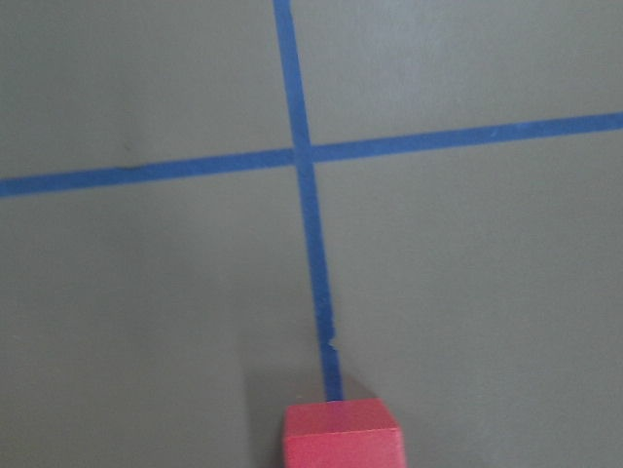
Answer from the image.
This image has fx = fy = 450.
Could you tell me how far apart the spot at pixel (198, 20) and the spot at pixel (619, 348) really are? approx. 33.1 centimeters
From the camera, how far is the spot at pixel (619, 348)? approx. 26.9 centimeters
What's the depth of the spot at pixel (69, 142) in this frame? approx. 28.3 centimeters
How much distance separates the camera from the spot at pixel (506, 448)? approx. 26.3 centimeters
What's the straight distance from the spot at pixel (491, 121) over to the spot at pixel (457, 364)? approx. 15.2 centimeters
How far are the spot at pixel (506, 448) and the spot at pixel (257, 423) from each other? approx. 14.6 centimeters
